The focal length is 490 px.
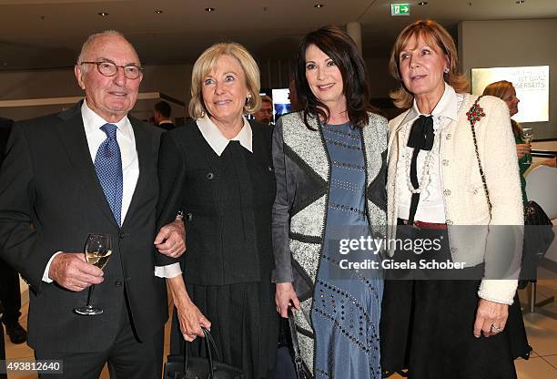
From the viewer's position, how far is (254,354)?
201 centimetres

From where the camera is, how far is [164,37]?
491 inches

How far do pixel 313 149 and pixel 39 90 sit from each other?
18.4 m

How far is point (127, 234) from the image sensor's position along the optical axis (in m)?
1.89

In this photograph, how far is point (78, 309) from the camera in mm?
1802

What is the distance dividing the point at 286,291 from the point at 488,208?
89cm

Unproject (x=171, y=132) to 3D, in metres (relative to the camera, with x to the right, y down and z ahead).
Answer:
(-0.45, -0.24, 2.03)

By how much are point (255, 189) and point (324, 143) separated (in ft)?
1.16

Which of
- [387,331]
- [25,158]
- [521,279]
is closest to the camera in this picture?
[25,158]

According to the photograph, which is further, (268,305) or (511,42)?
(511,42)

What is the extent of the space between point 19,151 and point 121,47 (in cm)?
58

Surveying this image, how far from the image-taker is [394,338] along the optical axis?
2.12 metres

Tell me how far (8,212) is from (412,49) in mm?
1724

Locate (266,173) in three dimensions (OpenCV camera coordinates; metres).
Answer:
(-0.05, -0.07, 2.08)

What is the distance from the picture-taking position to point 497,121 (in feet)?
6.23

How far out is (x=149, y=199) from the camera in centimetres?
194

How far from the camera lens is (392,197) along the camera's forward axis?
2088mm

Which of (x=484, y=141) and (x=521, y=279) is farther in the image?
(x=521, y=279)

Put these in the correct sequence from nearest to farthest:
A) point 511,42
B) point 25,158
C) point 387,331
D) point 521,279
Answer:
point 25,158, point 387,331, point 521,279, point 511,42

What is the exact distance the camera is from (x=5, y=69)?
17.0 meters

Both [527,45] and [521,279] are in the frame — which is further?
[527,45]

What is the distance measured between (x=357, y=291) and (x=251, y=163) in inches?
27.3

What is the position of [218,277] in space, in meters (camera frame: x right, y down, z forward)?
(-0.24, 0.35, 1.97)
